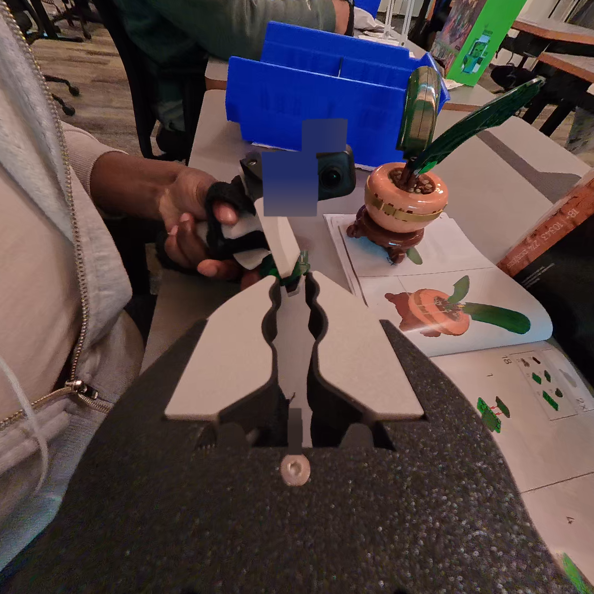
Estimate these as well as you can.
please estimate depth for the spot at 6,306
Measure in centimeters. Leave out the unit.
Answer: 12.8
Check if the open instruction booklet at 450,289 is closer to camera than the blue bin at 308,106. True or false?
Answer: True.
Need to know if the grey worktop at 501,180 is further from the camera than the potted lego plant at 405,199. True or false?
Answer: True.
